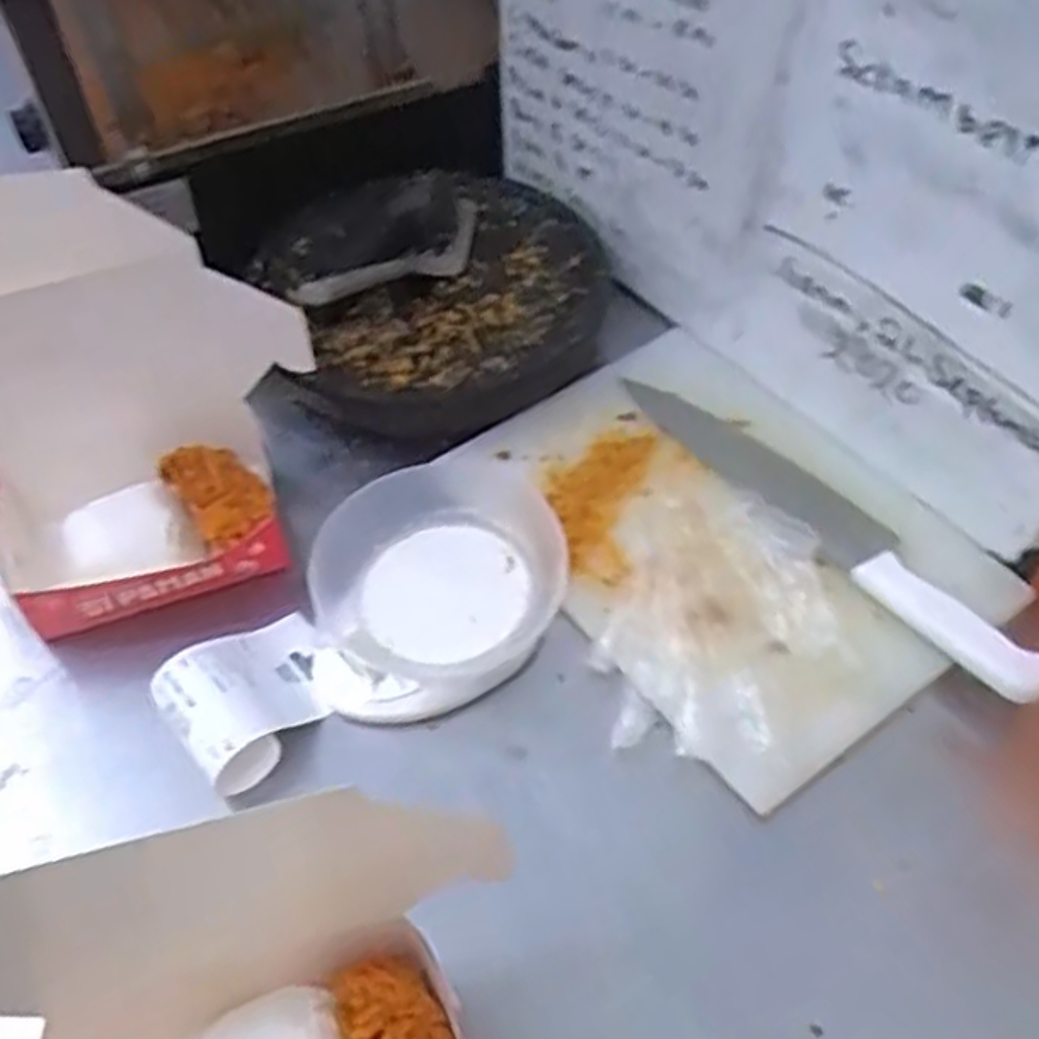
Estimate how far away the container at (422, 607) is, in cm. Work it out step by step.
Edges: (437, 459), (437, 716)
Real size: about 16.9 cm
Apparent size = 716 - 459 = 257 px
Focal length: about 1030 px
Depth = focal length * real size / apparent size = 1030 * 16.9 / 257 = 67.7 cm
